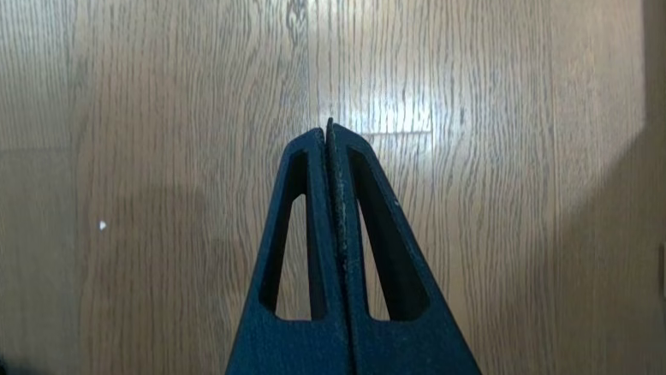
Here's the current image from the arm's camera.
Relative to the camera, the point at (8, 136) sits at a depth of 55.3 cm.
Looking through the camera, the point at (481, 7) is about 59.4 cm away.
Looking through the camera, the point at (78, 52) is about 55.6 cm away.
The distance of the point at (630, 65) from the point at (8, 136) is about 67.8 cm.
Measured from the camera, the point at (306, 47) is 57.8 cm away.
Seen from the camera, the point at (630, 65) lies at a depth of 61.4 cm.
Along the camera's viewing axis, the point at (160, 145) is 56.8 cm out.
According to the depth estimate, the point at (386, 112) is 58.8 cm from the camera.
